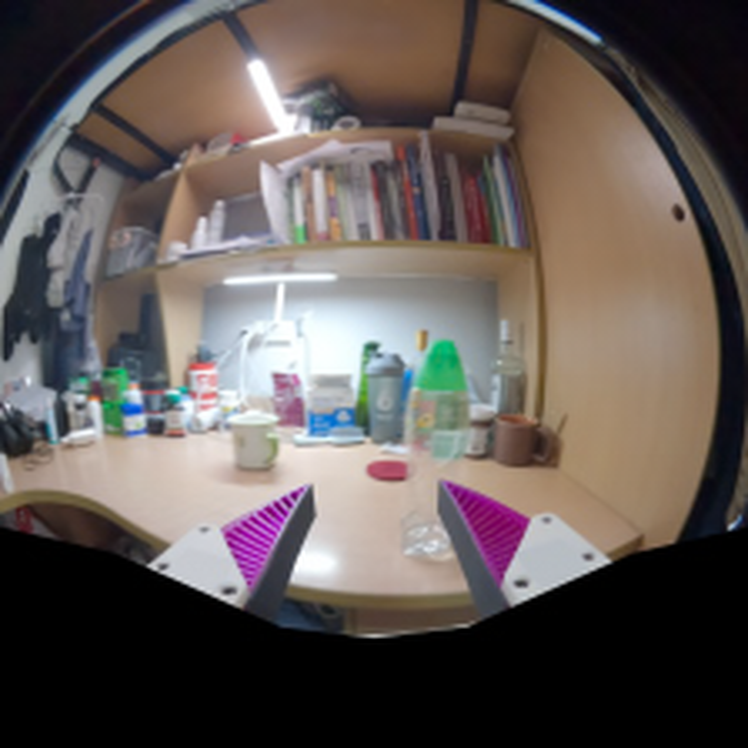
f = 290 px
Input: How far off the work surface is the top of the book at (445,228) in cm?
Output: roughly 73.2 cm
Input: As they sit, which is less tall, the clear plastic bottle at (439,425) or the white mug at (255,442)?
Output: the white mug
